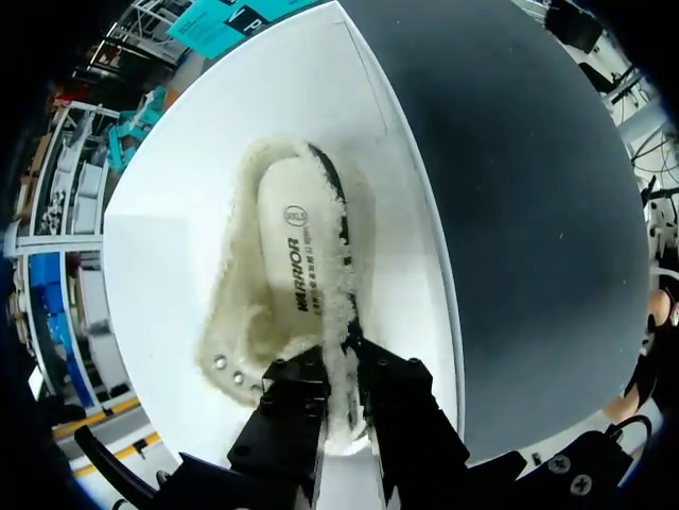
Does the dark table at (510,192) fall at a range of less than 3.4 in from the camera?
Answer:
no
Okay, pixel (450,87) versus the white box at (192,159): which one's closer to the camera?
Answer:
pixel (450,87)
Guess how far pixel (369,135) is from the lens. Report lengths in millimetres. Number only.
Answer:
184
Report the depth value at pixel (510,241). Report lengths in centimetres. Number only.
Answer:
15.5
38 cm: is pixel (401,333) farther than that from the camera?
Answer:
no
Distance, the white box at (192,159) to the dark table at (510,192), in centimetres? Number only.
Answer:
41.1
